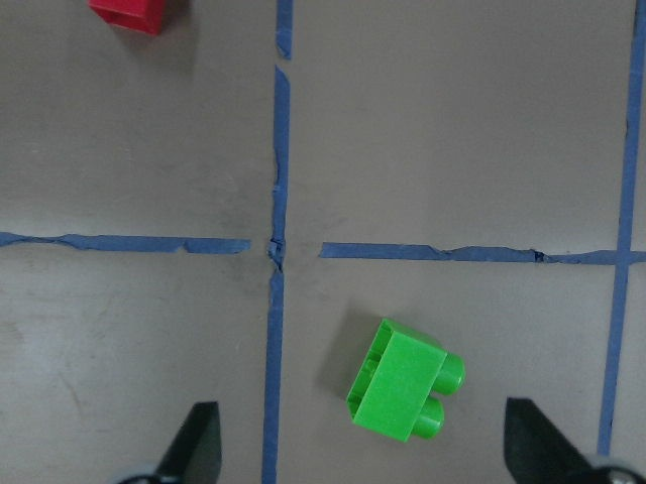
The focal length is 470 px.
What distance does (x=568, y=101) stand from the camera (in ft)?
0.942

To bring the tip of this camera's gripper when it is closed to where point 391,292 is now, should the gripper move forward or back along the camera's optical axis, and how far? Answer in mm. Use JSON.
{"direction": "forward", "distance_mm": 126}

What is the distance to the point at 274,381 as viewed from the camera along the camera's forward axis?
11.34 inches

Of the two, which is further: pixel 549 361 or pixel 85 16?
pixel 549 361

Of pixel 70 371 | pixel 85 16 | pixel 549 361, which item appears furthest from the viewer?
pixel 549 361

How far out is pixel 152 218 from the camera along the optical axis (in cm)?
27.1

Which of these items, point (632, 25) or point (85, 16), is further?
point (632, 25)

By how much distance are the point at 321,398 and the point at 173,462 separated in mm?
188

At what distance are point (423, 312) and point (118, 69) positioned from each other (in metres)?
0.226

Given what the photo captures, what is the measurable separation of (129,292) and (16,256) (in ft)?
0.220

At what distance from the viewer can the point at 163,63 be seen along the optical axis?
0.856 feet

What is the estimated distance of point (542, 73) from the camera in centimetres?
28.5

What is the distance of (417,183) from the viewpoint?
0.281 m

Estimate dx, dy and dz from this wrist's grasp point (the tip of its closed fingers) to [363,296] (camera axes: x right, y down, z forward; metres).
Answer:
(0.012, -0.024, 0.125)

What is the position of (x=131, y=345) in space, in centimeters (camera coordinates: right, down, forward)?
(-11.5, 6.2, 27.9)

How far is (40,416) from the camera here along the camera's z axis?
281 mm

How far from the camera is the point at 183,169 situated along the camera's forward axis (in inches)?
10.57

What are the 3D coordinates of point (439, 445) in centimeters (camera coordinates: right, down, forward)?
(7.4, 13.1, 30.2)

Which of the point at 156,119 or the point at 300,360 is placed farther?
the point at 300,360

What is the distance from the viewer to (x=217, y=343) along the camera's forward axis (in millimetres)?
282

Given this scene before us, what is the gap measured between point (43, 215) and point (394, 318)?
0.700 feet

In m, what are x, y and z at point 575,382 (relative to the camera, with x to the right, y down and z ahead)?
(0.163, 0.092, 0.304)

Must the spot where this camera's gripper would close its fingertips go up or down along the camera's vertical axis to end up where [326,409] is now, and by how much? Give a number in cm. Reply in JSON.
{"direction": "down", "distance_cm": 4.7}

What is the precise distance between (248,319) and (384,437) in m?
0.115

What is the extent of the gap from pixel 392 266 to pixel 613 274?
14.3 cm

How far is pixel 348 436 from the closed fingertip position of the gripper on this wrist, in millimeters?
151

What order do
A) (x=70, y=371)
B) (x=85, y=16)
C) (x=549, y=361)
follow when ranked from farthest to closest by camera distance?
(x=549, y=361) → (x=70, y=371) → (x=85, y=16)
